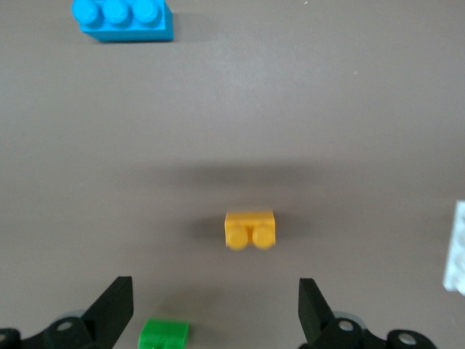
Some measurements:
Using screen coordinates where y increases downward, is the dy needed to move a cursor from the green brick seen at (160,334) to the block seen at (105,19) positive or negative?
Options: negative | positive
negative
Suppose the picture were reflected as in a mirror. Where would the green brick seen at (160,334) sit relative to the gripper, right or left?
Options: left | right
right
I want a half-size crop that includes the block seen at (105,19). Which half do I discard, left or right?
Options: right | left
right
Seen from the camera, to align the gripper with the block seen at (105,19), should I move the gripper left or right?
Options: right | left
left
Which side of the green brick seen at (160,334) do I nudge, left or right, so it ends up farther from the middle of the image?
Options: left | right
right
